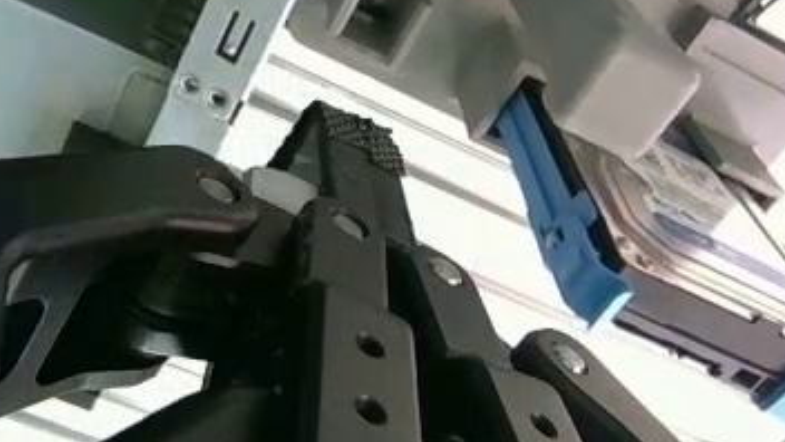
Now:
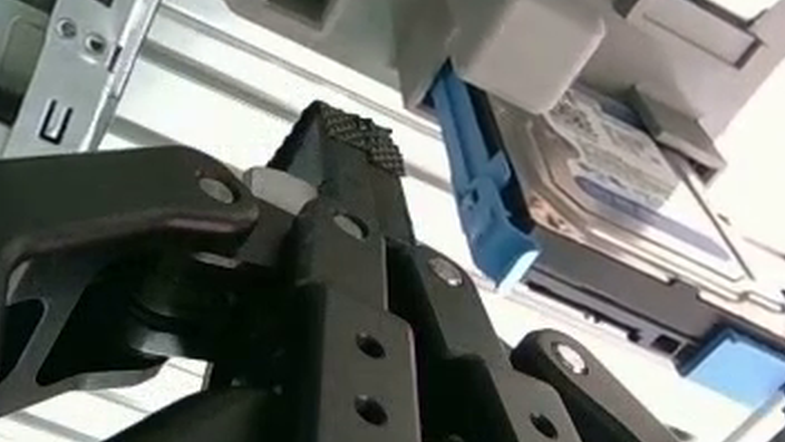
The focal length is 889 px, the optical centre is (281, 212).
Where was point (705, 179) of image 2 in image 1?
[764, 208]
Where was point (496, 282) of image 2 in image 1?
[588, 323]
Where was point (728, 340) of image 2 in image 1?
out of view
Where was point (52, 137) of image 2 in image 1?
hidden
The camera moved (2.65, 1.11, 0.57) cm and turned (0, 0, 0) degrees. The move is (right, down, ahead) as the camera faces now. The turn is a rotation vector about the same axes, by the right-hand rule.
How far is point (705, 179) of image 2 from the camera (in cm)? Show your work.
Same point in image 1: (764, 208)
Lens distortion: small
Without the rotation = (764, 208) rotated by (0, 0, 0) degrees = (764, 208)
Parallax in x = 764 - 705 = 59 px
Pixels from centre = 764 - 281 = 483 px
Depth = (focal length * move right - pixels from centre * move ahead) / parallax = (889 * 2.65 - 483 * 0.57) / 59 = (2355.85 - 275.31) / 59 = 2080.54 / 59 = 35.3 cm
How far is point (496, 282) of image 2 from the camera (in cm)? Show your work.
Same point in image 1: (588, 323)
Lens distortion: small
Without the rotation = (588, 323) rotated by (0, 0, 0) degrees = (588, 323)
Parallax in x = 588 - 496 = 92 px
Pixels from centre = 588 - 281 = 307 px
Depth = (focal length * move right - pixels from centre * move ahead) / parallax = (889 * 2.65 - 307 * 0.57) / 92 = (2355.85 - 174.99) / 92 = 2180.86 / 92 = 23.7 cm
